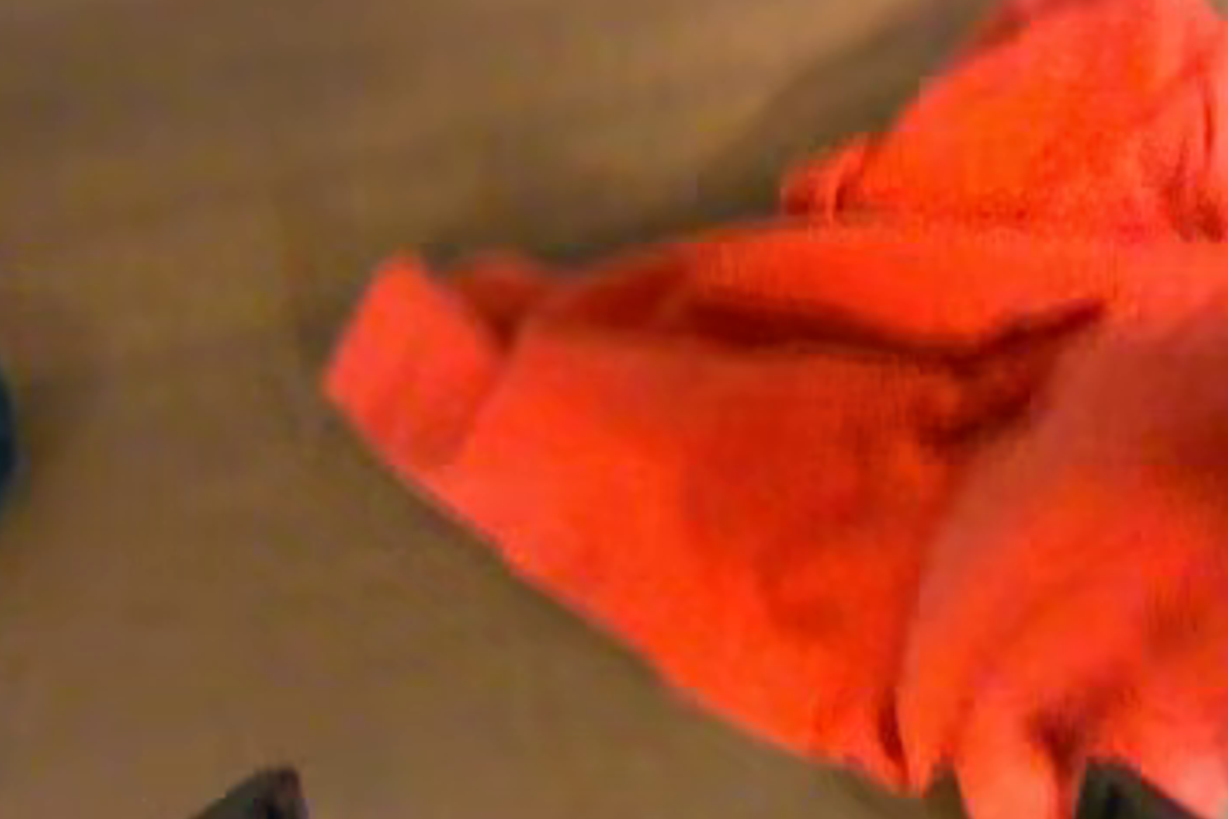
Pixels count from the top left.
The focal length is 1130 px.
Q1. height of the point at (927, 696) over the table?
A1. 1.7 in

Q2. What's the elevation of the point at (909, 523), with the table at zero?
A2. 1.6 in

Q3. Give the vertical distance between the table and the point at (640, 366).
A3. 1.6 in

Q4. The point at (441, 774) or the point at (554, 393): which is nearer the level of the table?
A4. The point at (441, 774)

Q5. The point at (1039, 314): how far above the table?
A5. 1.4 in

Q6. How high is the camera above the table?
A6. 13.3 in

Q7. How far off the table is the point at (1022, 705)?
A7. 2.3 in

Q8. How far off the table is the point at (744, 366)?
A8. 1.4 in

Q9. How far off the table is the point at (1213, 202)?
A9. 1.8 in

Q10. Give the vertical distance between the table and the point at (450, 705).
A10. 0.0 in

